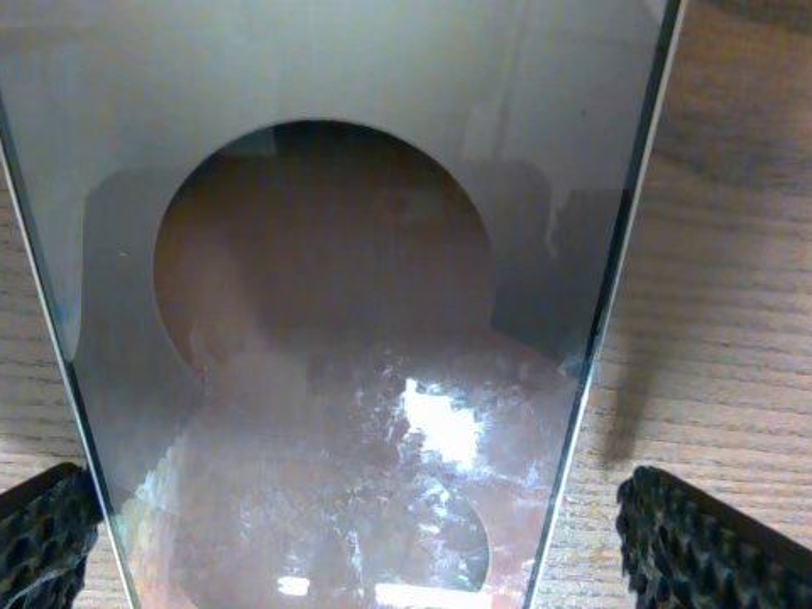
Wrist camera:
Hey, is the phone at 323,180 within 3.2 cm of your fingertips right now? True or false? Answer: False.
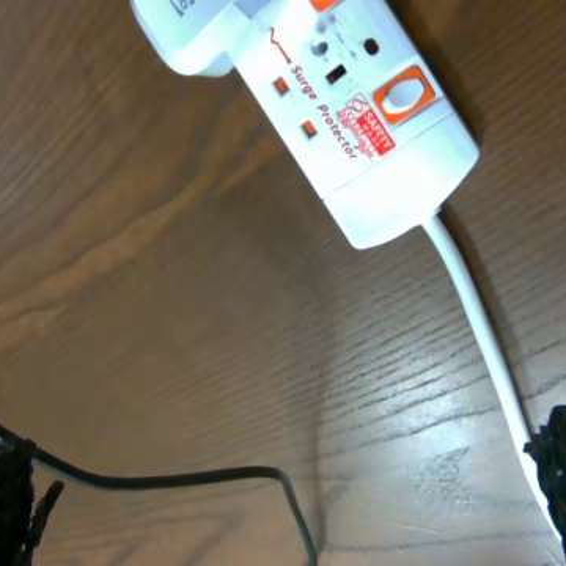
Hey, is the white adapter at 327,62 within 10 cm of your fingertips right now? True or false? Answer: False.
